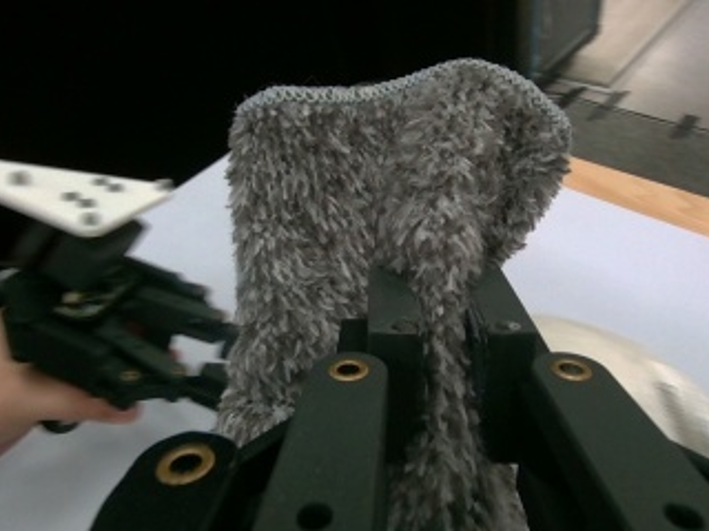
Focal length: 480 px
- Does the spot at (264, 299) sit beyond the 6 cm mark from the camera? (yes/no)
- Yes.
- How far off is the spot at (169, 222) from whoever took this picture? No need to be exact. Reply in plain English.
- Looking through the camera, the spot at (169, 222) is about 51 cm away.
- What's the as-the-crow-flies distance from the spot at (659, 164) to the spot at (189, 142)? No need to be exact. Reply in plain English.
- The segment joining the spot at (659, 164) and the spot at (189, 142) has a length of 125 cm.
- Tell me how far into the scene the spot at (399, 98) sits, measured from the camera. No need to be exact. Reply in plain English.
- The depth of the spot at (399, 98) is 11 cm.
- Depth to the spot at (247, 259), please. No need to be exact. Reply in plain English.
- The spot at (247, 259) has a depth from the camera of 10 cm.
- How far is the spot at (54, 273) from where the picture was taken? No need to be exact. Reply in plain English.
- Seen from the camera, the spot at (54, 273) lies at a depth of 23 cm.
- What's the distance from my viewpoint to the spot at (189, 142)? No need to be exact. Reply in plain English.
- The distance from the camera to the spot at (189, 142) comes out to 111 cm.
